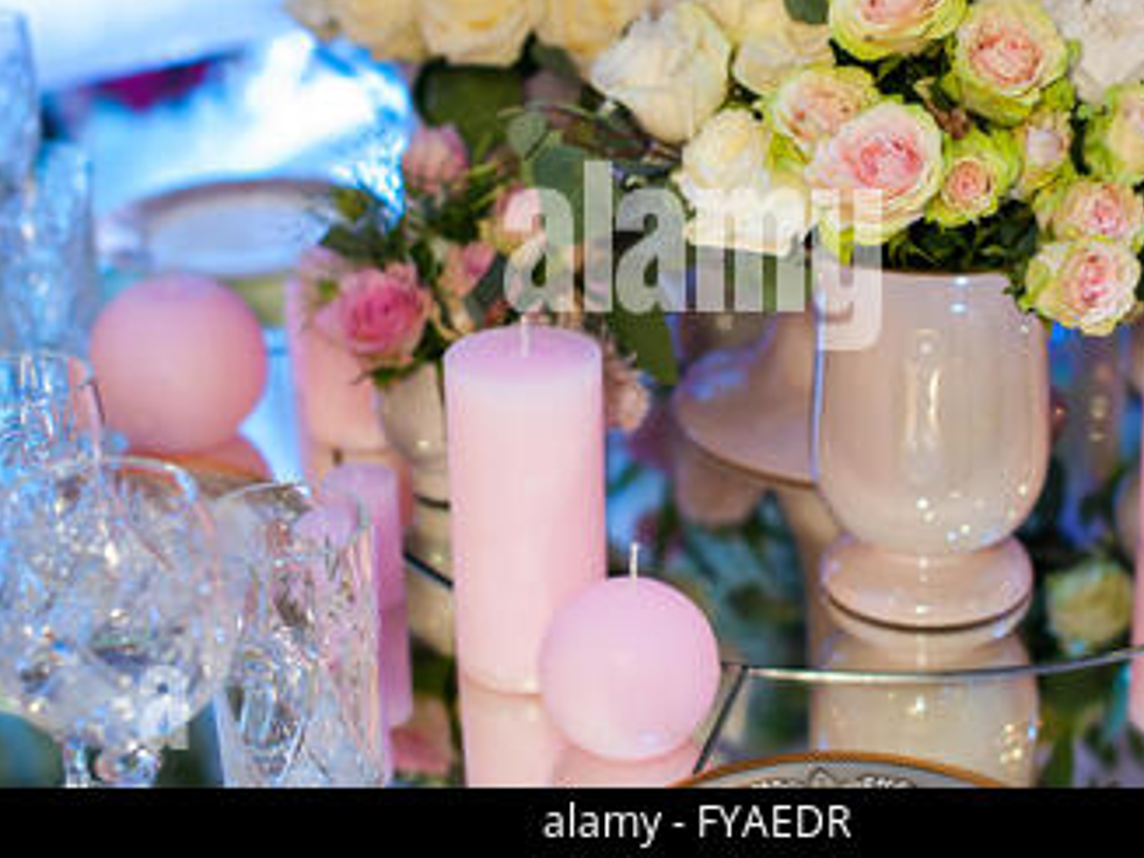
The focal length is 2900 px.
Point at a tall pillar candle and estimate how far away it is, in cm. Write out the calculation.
Position in the image: (523, 492)
Edge pixels: (509, 688), (533, 327)
Apparent size = sqrt((533 - 509)**2 + (688 - 327)**2) = 362 px
Real size ~ 15.7 cm
Distance from the camera = focal length * real size / apparent size = 2900 * 15.7 / 362 = 125.8 cm
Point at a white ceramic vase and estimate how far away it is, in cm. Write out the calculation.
Position in the image: (928, 443)
Edge pixels: (921, 274), (935, 628)
Apparent size = sqrt((935 - 921)**2 + (628 - 274)**2) = 354 px
Real size ~ 15.8 cm
Distance from the camera = focal length * real size / apparent size = 2900 * 15.8 / 354 = 129.4 cm
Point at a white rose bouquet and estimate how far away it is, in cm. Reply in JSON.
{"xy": [984, 103], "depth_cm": 120.0}
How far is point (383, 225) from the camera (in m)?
1.41
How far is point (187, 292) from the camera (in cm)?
148.3
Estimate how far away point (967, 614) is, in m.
1.31
